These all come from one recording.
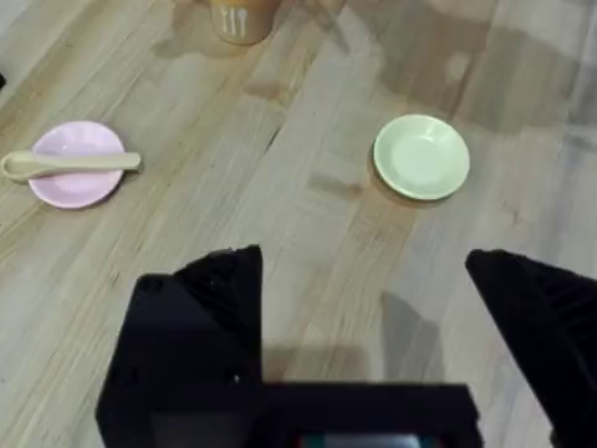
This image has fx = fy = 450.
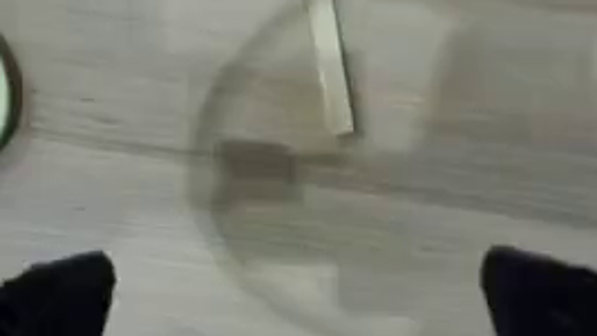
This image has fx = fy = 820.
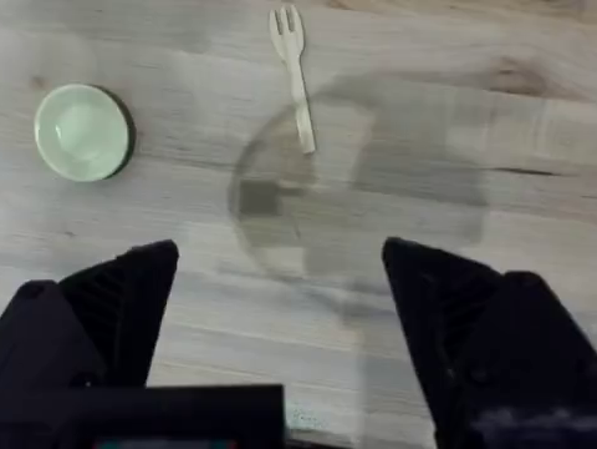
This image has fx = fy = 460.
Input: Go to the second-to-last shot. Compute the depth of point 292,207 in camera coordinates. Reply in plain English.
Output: The camera is 376 mm from point 292,207.
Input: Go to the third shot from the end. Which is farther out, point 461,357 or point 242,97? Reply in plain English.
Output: The more distant is point 242,97.
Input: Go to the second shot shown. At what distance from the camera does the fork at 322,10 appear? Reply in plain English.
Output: I'd say 357 mm.
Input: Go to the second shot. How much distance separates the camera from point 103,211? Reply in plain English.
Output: Roughly 382 mm.
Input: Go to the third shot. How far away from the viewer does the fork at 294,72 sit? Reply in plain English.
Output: Depth: 357 mm.
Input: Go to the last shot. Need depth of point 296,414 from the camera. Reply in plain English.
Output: I'd estimate 431 mm.
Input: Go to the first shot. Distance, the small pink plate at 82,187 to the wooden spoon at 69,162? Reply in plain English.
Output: It's about 22 mm.
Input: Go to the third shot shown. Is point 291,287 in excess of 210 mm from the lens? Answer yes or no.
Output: Yes.
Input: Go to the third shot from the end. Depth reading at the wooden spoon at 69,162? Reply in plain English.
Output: Estimated at 353 mm.
